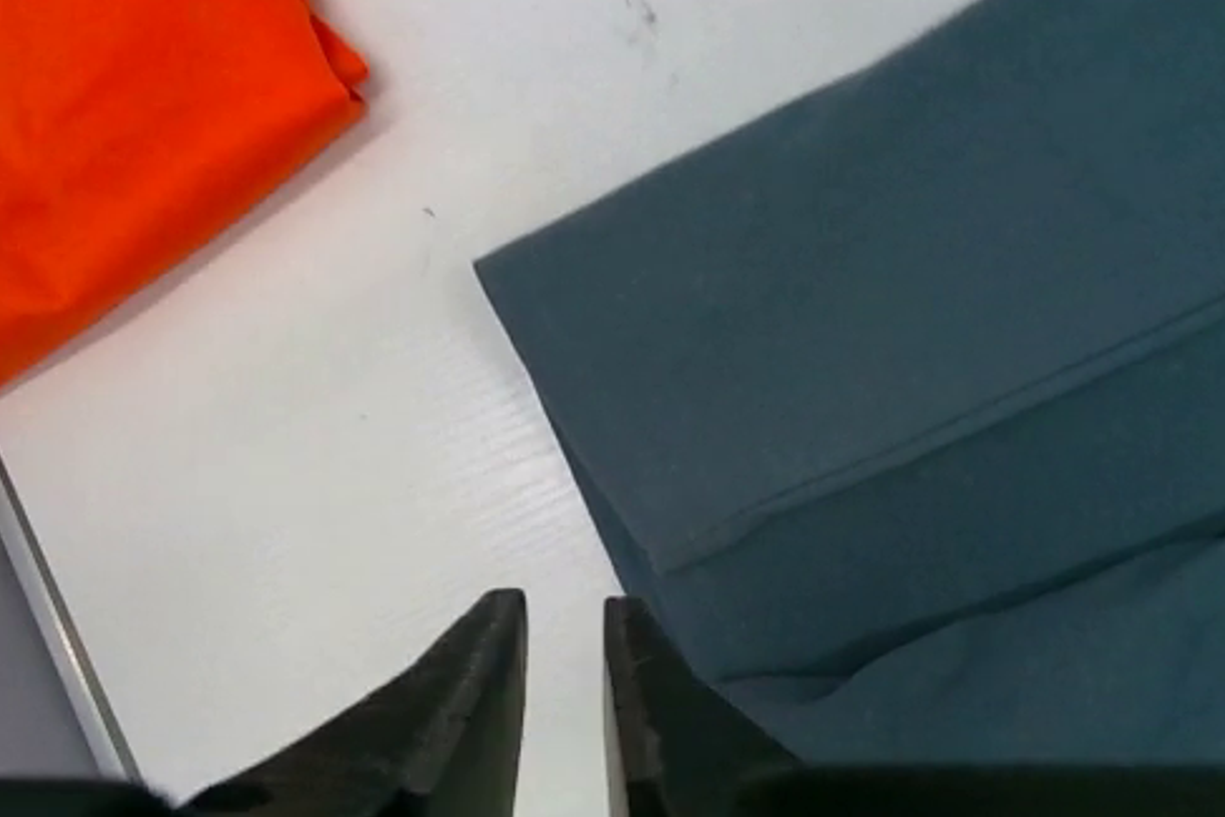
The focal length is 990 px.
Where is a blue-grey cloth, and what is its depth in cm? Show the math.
Location: (1017, 315)
Opposite edges: (925, 37), (1169, 548)
Apparent size = sqrt((1169 - 925)^2 + (548 - 37)^2) = 566 px
Physical size: about 16.9 cm
Depth = focal length * physical size / apparent size = 990 * 16.9 / 566 = 29.6 cm
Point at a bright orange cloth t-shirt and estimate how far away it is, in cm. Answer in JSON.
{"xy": [66, 76], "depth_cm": 33.4}
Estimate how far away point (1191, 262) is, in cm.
28.2
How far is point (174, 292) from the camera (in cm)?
35.6
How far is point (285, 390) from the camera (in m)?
0.350
